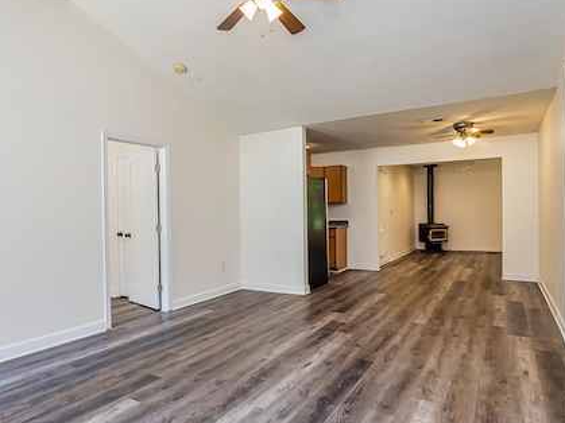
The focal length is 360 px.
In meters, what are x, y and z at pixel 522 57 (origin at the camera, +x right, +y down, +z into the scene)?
(2.26, -1.45, 3.30)

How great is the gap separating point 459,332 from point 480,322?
1.55 ft

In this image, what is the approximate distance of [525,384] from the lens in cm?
245

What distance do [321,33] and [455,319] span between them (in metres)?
3.35

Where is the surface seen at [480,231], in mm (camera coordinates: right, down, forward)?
(5421, 540, 9552)

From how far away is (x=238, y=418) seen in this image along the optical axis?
7.12 ft

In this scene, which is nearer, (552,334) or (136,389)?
(136,389)

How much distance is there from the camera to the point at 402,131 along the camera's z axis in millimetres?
5699

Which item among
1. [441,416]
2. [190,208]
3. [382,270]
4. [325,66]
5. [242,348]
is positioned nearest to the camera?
[441,416]

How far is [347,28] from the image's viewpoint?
3.31 meters

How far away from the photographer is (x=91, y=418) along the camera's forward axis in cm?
223

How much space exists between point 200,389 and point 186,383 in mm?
160

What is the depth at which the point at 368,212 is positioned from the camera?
7323 mm

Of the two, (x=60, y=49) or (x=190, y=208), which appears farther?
(x=190, y=208)

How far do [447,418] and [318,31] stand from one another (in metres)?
3.28

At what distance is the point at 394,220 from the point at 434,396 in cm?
642

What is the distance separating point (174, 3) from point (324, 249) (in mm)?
4150

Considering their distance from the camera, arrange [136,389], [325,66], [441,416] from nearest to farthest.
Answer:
1. [441,416]
2. [136,389]
3. [325,66]

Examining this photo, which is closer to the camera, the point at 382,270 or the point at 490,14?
the point at 490,14

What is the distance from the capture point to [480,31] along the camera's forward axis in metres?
3.07

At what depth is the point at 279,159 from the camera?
217 inches

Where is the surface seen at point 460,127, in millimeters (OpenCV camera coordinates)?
(2708, -1275, 5335)

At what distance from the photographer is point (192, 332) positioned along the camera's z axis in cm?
377
